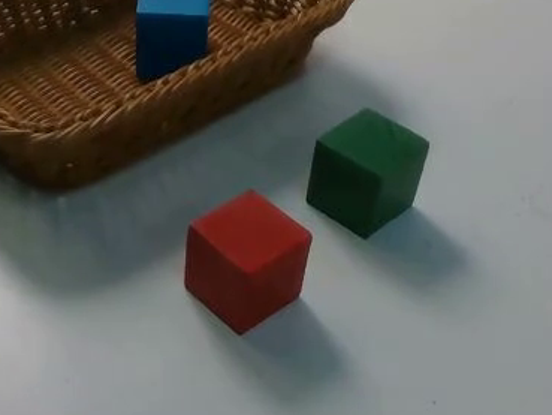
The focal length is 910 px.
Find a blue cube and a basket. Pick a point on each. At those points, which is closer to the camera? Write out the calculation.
Blue cube: at (174, 21), depth ~ 61.8 cm
Basket: at (27, 128), depth ~ 52.7 cm
Compare the depths: 52.7 < 61.8
Closer: basket
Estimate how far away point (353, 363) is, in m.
0.499
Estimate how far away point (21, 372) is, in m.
0.489
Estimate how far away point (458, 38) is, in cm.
72.2
